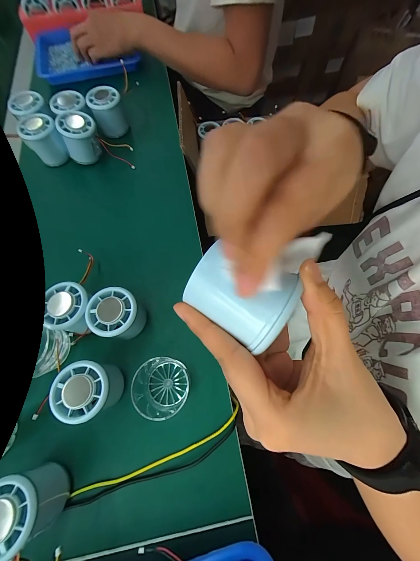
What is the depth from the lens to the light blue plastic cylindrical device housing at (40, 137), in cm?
38.9
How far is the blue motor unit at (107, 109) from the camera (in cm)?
41.3
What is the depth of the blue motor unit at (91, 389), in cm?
25.4
